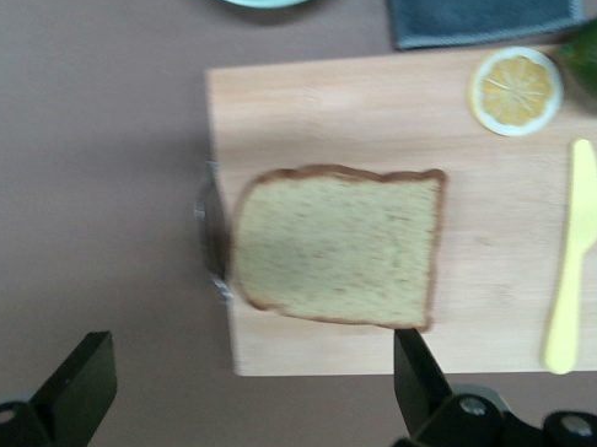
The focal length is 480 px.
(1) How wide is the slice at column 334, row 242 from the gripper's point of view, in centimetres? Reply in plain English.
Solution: That'd be about 13.9 centimetres.
